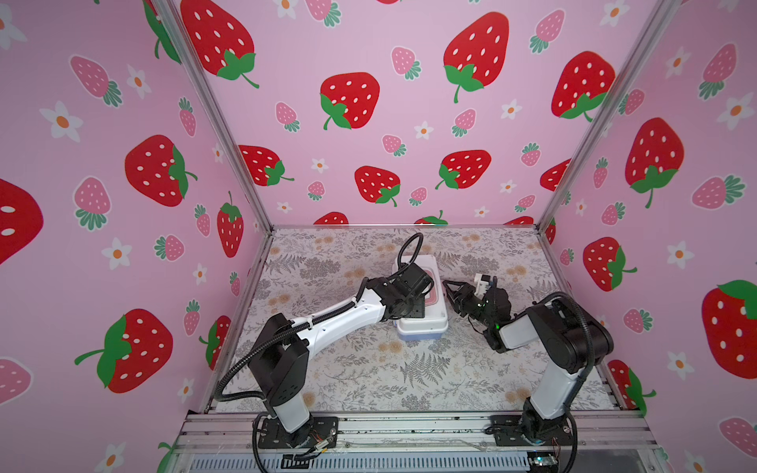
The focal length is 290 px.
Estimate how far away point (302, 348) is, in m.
0.444
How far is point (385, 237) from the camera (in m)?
1.209
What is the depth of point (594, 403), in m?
0.805
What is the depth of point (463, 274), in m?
1.085
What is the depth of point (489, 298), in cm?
76.2
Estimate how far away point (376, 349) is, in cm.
90.5
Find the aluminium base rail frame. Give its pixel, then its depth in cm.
(597, 429), 77.4 cm
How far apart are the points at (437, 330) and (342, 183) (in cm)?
65.3
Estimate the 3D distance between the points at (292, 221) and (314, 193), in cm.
18.7
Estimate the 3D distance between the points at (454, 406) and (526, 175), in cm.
85.2
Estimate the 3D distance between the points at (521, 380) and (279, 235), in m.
1.038
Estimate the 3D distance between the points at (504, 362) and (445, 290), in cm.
27.6
